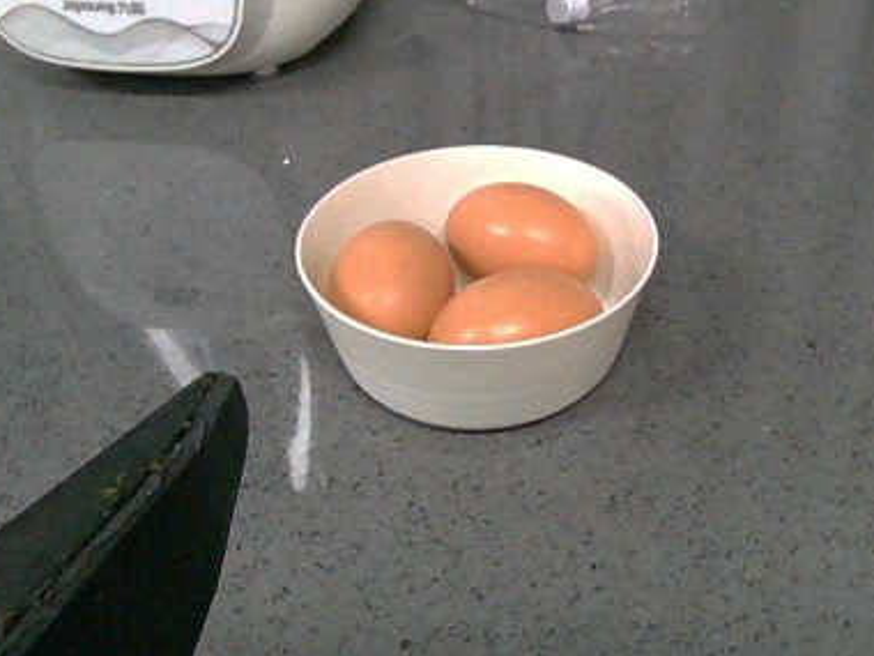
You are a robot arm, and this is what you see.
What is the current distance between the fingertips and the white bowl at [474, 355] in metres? Distance is 0.16 m.
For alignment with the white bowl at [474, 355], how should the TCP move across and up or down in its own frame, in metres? It's 0.02 m to the left and 0.10 m down in the gripper's frame.
